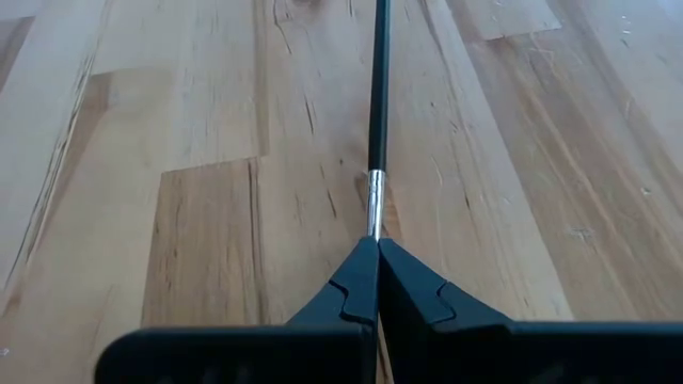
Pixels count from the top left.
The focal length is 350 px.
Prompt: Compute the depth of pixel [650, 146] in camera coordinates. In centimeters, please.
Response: Depth: 12.2 centimeters.

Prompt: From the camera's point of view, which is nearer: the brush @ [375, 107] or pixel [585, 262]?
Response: I'd say pixel [585, 262].

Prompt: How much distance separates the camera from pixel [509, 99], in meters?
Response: Roughly 0.136 meters from the viewpoint.

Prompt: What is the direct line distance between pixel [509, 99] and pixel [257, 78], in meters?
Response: Straight line: 0.106 meters.

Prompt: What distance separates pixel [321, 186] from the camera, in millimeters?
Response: That's 126 millimeters.

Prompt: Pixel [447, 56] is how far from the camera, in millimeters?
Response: About 149 millimeters from the camera.

